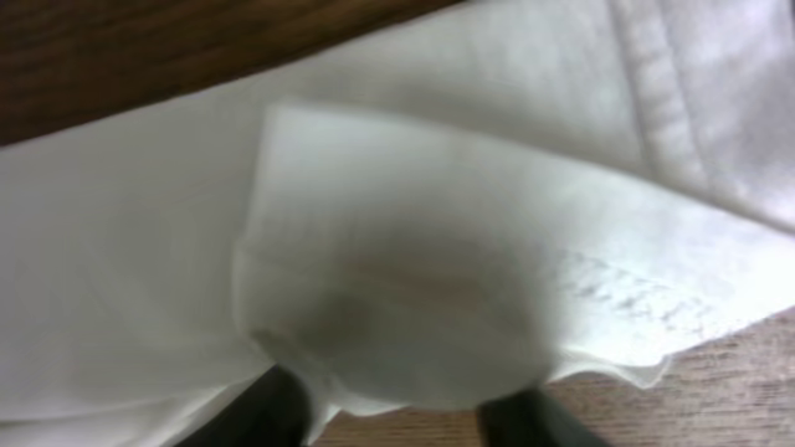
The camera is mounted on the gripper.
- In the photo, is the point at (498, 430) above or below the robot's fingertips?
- In the photo, the point at (498, 430) is below the robot's fingertips.
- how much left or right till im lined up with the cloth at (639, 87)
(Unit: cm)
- 4.8cm to the right, roughly.
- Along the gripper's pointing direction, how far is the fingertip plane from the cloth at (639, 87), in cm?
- It's 1.0cm.
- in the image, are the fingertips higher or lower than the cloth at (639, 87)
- The fingertips are lower in the image.
